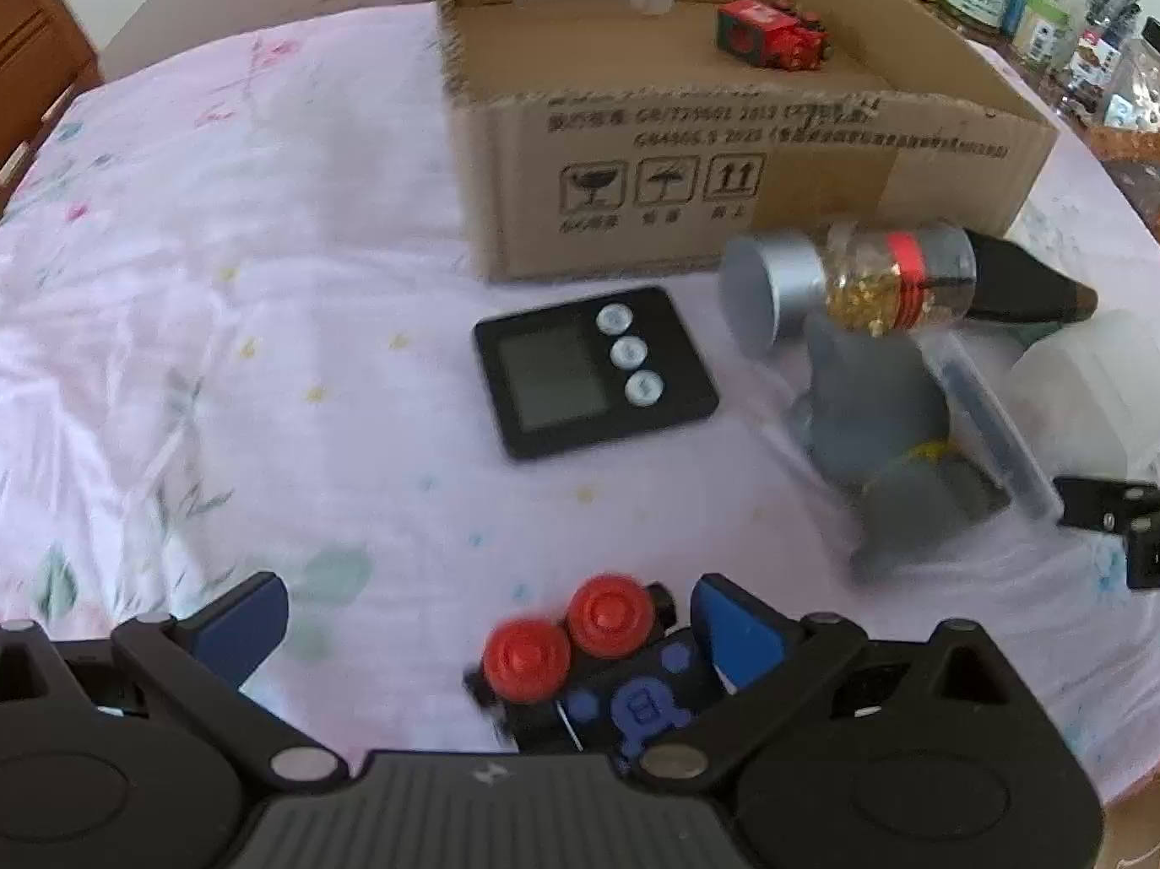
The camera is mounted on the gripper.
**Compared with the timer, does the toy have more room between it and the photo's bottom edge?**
no

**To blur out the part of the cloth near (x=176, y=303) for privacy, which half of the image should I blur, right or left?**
left

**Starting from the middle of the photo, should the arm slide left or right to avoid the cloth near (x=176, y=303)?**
right

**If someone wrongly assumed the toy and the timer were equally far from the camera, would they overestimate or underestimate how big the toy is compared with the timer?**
overestimate

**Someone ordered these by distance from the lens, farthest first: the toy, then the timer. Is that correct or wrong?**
wrong

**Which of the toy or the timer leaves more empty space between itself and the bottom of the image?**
the timer

